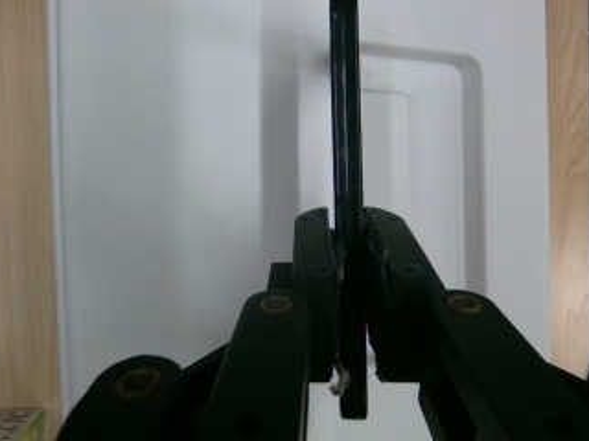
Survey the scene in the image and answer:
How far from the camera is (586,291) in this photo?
13.46 inches

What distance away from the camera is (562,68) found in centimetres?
33.5

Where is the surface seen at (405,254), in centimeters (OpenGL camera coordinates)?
(2.3, -0.7, -8.3)

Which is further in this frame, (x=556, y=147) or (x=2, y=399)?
(x=556, y=147)

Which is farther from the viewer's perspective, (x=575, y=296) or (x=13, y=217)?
(x=575, y=296)

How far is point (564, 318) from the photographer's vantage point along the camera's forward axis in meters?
0.337

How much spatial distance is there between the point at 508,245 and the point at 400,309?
104mm

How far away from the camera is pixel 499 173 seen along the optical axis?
15.5cm

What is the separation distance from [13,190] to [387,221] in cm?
23.6

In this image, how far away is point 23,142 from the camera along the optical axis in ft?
0.792

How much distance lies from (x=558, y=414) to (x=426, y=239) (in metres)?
0.113

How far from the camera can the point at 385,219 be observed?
0.098 m

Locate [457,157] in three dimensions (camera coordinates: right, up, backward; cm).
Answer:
(6.6, 2.6, -15.9)

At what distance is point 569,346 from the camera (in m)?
0.339

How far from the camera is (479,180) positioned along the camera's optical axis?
0.155 metres

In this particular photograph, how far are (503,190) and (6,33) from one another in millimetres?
281

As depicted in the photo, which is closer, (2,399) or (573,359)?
(2,399)

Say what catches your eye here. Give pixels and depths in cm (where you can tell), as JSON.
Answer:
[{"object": "thin black handle", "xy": [345, 138], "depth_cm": 9.6}, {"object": "recessed panel", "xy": [413, 166]}]
